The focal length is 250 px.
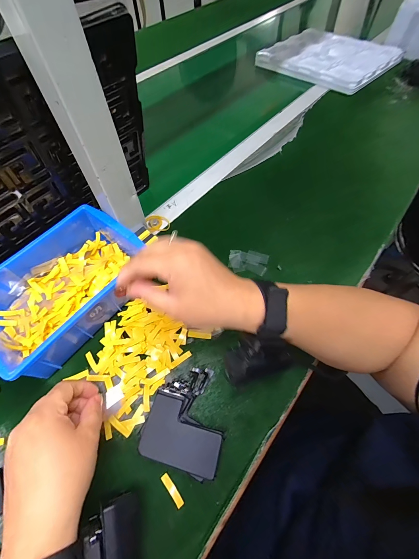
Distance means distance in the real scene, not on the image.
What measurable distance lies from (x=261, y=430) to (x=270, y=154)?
0.48m

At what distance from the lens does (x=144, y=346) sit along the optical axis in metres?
0.30

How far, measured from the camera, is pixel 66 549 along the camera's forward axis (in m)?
0.17

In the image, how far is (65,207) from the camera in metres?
0.34

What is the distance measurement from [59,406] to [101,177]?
231 mm

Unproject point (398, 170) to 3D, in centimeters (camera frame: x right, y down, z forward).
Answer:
(33.1, -19.2, 43.2)

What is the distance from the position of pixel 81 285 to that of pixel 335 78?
767 mm

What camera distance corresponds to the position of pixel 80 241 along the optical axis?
363 millimetres

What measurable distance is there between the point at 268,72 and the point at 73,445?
0.94 meters

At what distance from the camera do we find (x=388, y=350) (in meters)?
0.24

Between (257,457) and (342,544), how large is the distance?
0.08m

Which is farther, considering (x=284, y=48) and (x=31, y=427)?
(x=284, y=48)

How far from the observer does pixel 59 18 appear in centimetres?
17.6

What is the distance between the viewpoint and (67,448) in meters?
0.19

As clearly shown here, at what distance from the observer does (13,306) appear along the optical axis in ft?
1.08

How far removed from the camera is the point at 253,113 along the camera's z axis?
0.79 m

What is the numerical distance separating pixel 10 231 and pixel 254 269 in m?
0.32

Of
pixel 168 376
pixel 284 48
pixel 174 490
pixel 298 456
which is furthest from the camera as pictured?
pixel 284 48

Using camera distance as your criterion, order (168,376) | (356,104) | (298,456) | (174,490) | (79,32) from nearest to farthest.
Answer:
(79,32) < (174,490) < (168,376) < (298,456) < (356,104)

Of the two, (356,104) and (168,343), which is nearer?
(168,343)

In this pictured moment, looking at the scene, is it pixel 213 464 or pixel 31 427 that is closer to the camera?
pixel 31 427

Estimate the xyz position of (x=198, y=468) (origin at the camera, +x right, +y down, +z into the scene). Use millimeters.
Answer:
(-10, 173, 225)

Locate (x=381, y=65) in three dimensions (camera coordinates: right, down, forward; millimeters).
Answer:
(443, -552, 633)
